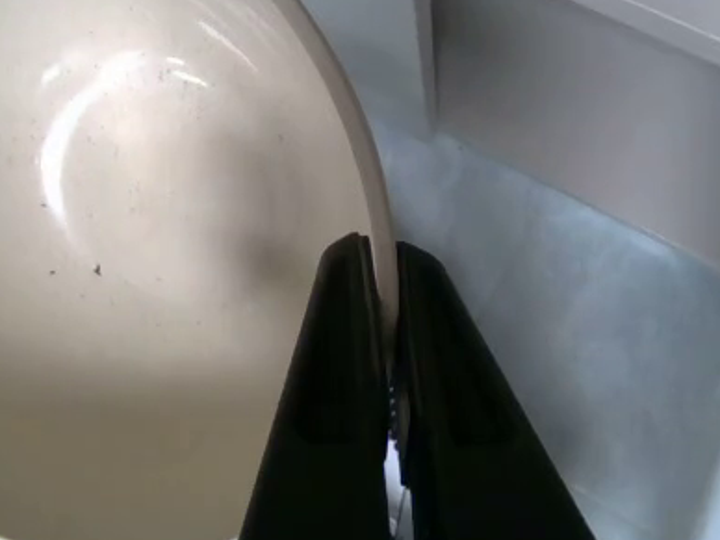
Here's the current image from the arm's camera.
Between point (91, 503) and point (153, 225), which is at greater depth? point (153, 225)
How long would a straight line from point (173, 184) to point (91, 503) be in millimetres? 96
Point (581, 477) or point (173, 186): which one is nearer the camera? point (173, 186)
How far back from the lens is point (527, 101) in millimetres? 553
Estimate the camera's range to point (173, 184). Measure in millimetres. 187
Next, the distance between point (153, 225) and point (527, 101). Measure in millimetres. 443
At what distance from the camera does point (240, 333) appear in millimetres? 189
